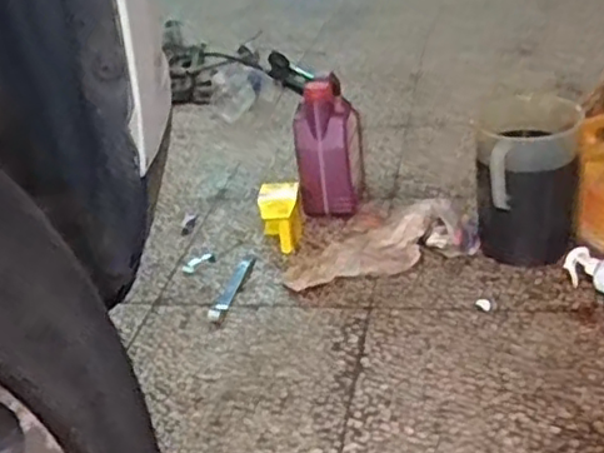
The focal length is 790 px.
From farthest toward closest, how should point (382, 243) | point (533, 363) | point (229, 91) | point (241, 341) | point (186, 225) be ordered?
point (229, 91)
point (186, 225)
point (382, 243)
point (241, 341)
point (533, 363)

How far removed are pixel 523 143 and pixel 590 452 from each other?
494 mm

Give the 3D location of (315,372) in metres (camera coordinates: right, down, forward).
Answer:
(0.021, 0.218, 1.200)

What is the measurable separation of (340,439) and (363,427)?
0.037 m

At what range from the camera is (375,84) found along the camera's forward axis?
2.122 metres

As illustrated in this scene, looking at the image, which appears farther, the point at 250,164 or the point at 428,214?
the point at 250,164

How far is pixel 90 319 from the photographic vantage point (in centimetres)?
41.2

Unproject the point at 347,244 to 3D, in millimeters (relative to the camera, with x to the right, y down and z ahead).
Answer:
(84, 33, 1467)

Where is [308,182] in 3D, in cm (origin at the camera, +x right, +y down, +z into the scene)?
(1.3, -8.8, 156.7)

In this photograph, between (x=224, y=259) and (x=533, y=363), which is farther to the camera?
(x=224, y=259)

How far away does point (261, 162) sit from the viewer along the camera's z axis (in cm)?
178.8

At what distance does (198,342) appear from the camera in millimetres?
1297

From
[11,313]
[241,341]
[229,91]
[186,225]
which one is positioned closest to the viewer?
[11,313]

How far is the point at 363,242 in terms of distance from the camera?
1.454m

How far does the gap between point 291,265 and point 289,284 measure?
50 millimetres

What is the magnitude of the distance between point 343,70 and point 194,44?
0.531 meters

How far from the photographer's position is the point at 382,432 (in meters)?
1.085

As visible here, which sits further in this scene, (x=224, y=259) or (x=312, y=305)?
(x=224, y=259)

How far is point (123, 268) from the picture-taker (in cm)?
57.4

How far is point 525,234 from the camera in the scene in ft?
4.670

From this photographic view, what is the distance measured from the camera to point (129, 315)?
1.365 meters

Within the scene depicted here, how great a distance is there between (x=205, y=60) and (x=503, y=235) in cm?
125.4

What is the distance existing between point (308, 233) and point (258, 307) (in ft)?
0.725
